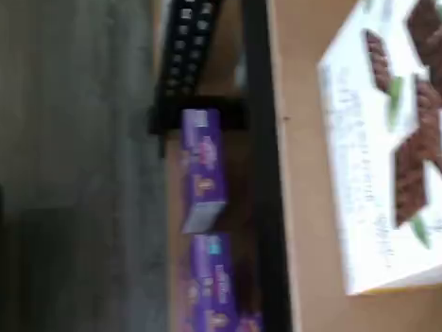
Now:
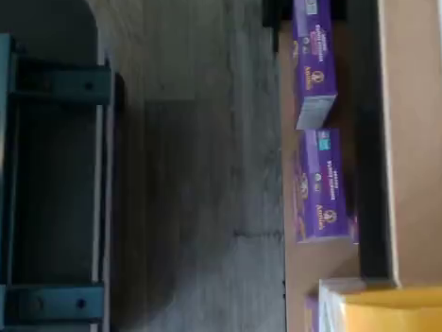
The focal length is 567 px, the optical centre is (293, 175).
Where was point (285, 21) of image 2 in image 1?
[173, 130]
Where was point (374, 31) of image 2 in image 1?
[275, 160]
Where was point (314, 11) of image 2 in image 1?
[204, 124]
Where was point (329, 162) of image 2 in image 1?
[219, 265]
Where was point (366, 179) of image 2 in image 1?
[271, 287]
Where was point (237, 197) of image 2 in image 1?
[119, 305]
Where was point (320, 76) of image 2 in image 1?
[210, 183]
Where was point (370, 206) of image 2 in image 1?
[275, 312]
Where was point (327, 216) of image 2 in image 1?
[217, 320]
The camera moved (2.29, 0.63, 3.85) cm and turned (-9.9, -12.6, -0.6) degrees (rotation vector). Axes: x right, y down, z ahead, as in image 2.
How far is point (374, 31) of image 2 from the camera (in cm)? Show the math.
Match in image 1: (275, 160)
Lens distortion: small
Corrected for the turn = (275, 160) rotated by (9.9, 12.6, 0.6) degrees = (403, 59)
Parallax in x = 403 - 374 = 29 px
Pixels from centre = 403 - 293 = 110 px
Depth = (focal length · move right - pixels from centre · move ahead) / parallax = (567 · 2.29 - 110 · 3.85) / 29 = (1298.43 - 423.5) / 29 = 874.93 / 29 = 30.2 cm
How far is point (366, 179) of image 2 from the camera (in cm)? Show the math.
Match in image 1: (271, 287)
Lens distortion: small
Corrected for the turn = (271, 287) rotated by (9.9, 12.6, 0.6) degrees = (396, 189)
Parallax in x = 396 - 366 = 30 px
Pixels from centre = 396 - 293 = 103 px
Depth = (focal length · move right - pixels from centre · move ahead) / parallax = (567 · 2.29 - 103 · 3.85) / 30 = (1298.43 - 396.55) / 30 = 901.88 / 30 = 30.1 cm
